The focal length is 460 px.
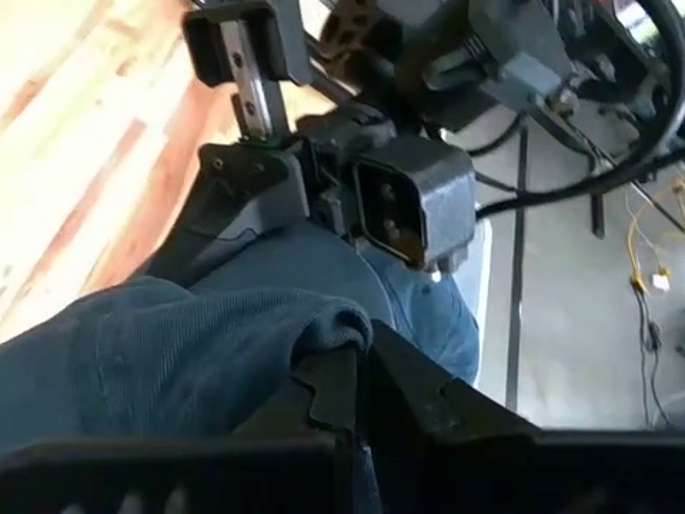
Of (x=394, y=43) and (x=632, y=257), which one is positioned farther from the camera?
(x=632, y=257)

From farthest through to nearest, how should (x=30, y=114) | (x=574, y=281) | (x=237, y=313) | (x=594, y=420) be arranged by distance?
1. (x=574, y=281)
2. (x=594, y=420)
3. (x=30, y=114)
4. (x=237, y=313)

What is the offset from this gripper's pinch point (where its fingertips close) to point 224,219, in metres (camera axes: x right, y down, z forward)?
(-0.055, -0.035, 0.083)

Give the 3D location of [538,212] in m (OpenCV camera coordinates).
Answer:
(1.116, -0.257, 2.683)

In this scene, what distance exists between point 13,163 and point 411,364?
0.497m

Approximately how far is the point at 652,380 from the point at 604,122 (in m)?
1.911

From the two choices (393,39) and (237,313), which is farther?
(393,39)

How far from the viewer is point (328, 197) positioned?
0.705ft

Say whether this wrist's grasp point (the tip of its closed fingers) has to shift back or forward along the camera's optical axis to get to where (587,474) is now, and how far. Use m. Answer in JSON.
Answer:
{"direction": "back", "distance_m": 0.074}

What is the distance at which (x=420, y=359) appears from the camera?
0.271 feet

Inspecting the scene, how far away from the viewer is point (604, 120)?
3564 millimetres

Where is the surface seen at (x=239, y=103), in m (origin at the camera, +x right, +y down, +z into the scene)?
(-0.047, -0.069, 0.205)

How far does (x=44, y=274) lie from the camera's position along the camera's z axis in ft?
1.368

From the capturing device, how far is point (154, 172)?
51.6cm

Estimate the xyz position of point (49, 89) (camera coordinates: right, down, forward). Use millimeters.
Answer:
(-315, -180, 475)

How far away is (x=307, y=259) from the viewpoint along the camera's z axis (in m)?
0.192

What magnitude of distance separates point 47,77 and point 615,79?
306.5cm

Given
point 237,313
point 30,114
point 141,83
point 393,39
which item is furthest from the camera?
point 141,83

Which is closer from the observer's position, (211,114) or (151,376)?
(151,376)

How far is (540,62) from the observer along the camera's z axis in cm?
21.6

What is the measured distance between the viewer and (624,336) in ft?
9.088

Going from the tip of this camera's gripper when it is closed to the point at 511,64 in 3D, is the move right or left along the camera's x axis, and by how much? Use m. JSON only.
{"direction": "right", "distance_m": 0.072}

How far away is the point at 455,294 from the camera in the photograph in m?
0.442

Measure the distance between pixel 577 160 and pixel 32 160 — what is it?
3.362m

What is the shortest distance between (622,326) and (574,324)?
20.37 inches

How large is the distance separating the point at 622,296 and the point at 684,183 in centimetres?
190.8

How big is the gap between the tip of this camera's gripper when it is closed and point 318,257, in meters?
0.088
